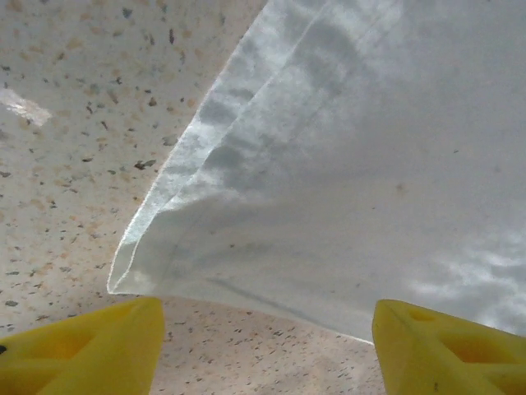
the white fabric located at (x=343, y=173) L/R of the jaws: Right.
fingertips to the white fabric along approach axis: 50 millimetres.
